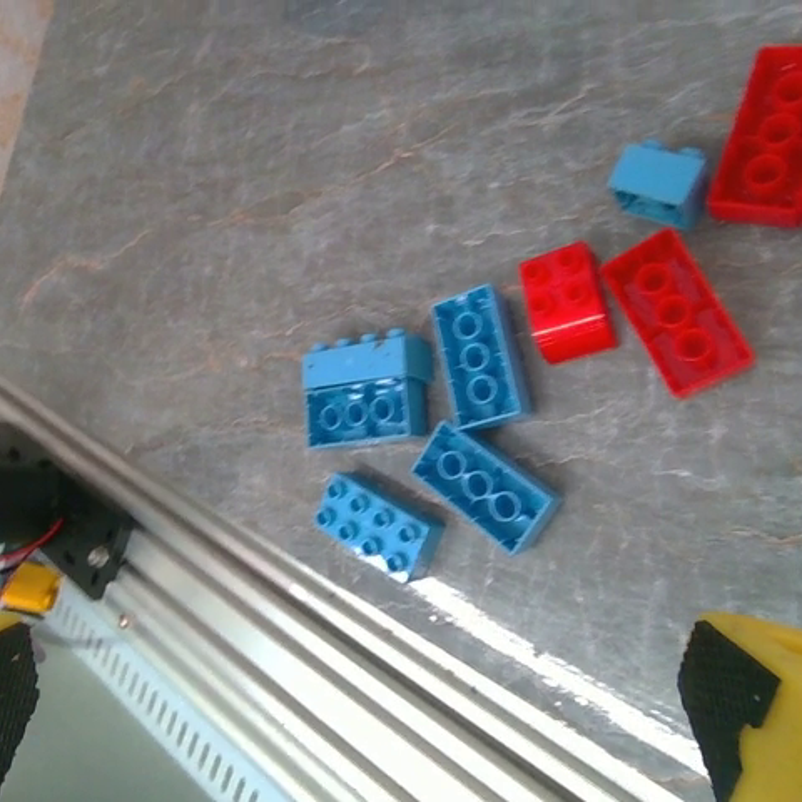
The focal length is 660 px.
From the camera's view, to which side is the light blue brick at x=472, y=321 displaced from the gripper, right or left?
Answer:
right
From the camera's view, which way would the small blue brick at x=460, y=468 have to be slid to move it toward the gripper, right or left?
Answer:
left
